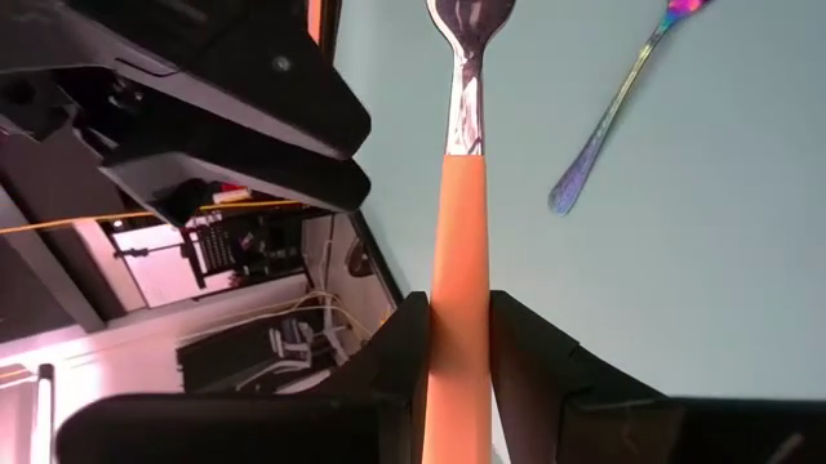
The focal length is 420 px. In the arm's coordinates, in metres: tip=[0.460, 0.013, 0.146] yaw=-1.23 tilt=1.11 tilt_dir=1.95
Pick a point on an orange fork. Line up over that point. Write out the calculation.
Orange fork: at (463, 244)
Going straight down, the gripper lands at: (768, 220)
Gap right in the picture: about 0.006 m (measured parallel to the ground, though from here the point appears left of the landing spot)
Gap up in the picture: about 0.021 m (measured parallel to the ground, though from here the point appears below the landing spot)
Picture right, in the arm's axes = (cos(yaw), sin(yaw)) = (cos(-1.23), sin(-1.23)) = (0.334, -0.942)
Picture up, in the arm's axes = (-sin(yaw), cos(yaw)) = (0.942, 0.334)
Move = gap right * picture right + gap up * picture up = 0.006 * (0.334, -0.942) + 0.021 * (0.942, 0.334) = (0.022, 0.001) m
Target = tip + move = (0.460, 0.013) + (0.022, 0.001) = (0.482, 0.014) m
Length of the move = sqrt(0.022^2 + 0.001^2) = 0.022 m
Lined up before the move (within 0.02 m)? 0.022 >= 0.02, so no
